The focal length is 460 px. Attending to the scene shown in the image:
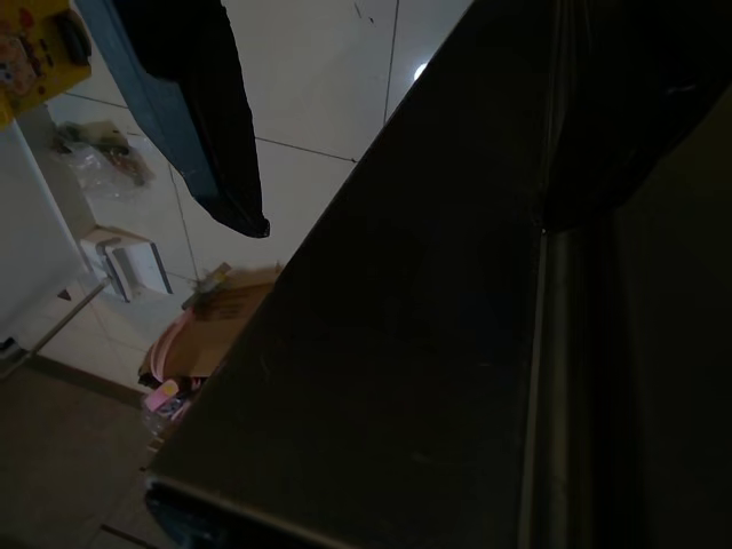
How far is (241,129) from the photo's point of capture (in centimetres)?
8.9

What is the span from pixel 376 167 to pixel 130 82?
6.5 centimetres

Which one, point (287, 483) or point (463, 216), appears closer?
point (287, 483)

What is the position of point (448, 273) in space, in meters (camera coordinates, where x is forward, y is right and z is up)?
(0.091, 0.017, 0.001)

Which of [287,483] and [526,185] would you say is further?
[526,185]

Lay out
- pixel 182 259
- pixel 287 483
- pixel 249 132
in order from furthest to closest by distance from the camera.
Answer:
pixel 182 259, pixel 249 132, pixel 287 483

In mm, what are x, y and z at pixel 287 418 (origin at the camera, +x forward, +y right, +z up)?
(72, -12, -23)

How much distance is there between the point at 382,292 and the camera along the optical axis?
0.088m

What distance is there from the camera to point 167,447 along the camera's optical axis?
0.233ft

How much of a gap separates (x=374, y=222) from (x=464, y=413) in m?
0.048

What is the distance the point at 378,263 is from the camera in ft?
0.306

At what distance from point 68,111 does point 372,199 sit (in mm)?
966

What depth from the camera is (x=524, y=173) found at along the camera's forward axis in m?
0.113

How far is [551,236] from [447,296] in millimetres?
32

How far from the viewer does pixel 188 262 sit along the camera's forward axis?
1.002 metres

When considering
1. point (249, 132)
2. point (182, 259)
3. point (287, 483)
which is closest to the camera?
point (287, 483)

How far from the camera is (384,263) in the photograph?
0.093 metres

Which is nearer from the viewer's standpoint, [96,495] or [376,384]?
[376,384]

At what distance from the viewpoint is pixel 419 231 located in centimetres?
10.0

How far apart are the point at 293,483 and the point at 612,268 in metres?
0.078

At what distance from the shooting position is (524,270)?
93mm

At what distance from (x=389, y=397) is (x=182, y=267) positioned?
103.0cm

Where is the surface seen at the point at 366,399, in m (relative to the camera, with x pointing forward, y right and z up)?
(0.074, 0.000, -0.020)
